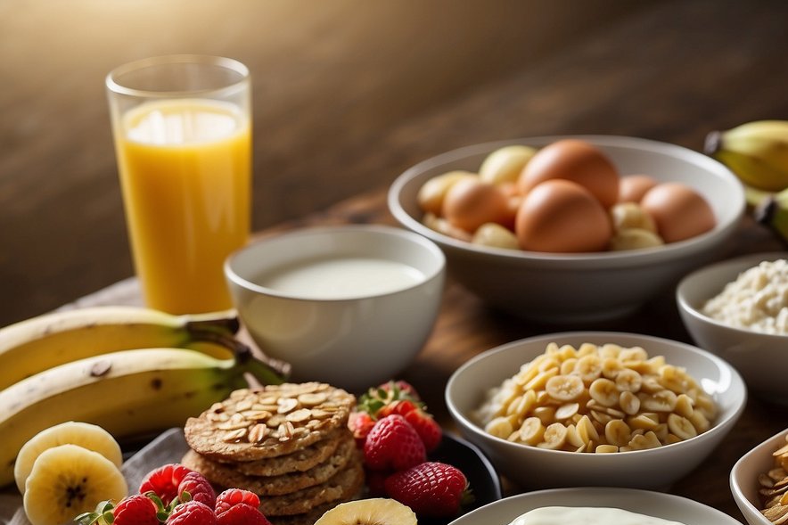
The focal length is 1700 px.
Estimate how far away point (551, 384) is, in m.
0.770
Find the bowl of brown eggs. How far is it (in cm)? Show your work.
Pixel: (570, 221)
Edge pixels: (395, 217), (735, 221)
Apparent size = sqrt((735 - 395)^2 + (221 - 217)^2) = 340 px
True size: about 18.2 cm
Depth = focal length * true size / apparent size = 1700 * 18.2 / 340 = 91.0 cm
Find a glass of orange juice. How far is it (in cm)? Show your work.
Pixel: (183, 173)
Edge pixels: (178, 54), (189, 311)
Apparent size = sqrt((189 - 178)^2 + (311 - 54)^2) = 257 px
True size: about 13.8 cm
Depth = focal length * true size / apparent size = 1700 * 13.8 / 257 = 91.3 cm
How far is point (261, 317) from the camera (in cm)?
83.7
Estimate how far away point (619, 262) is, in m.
0.868
